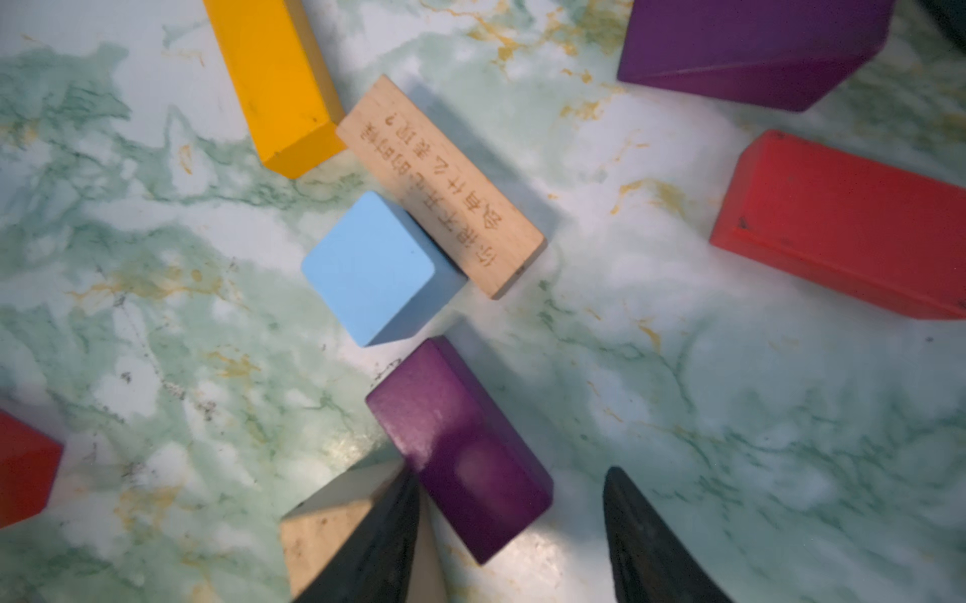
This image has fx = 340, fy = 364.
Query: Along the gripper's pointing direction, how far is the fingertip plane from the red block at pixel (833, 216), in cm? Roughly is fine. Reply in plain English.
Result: The gripper's remaining advance to be level with the red block at pixel (833, 216) is 3 centimeters.
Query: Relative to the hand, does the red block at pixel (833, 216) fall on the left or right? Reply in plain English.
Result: To bring the tool in line with the red block at pixel (833, 216), nudge it right.
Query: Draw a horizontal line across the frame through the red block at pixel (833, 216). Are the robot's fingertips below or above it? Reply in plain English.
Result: The robot's fingertips appear below the red block at pixel (833, 216) in the frame.
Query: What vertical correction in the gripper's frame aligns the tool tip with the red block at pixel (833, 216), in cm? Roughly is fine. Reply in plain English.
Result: The gripper's vertical error to the red block at pixel (833, 216), expressed in its own frame, is 6 centimeters up.
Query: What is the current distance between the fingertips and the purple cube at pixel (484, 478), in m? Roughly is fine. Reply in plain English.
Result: The distance separating the purple cube at pixel (484, 478) from the fingertips is 0.01 meters.
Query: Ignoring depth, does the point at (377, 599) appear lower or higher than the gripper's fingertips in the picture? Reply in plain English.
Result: In the picture, the point at (377, 599) appears lower than the gripper's fingertips.
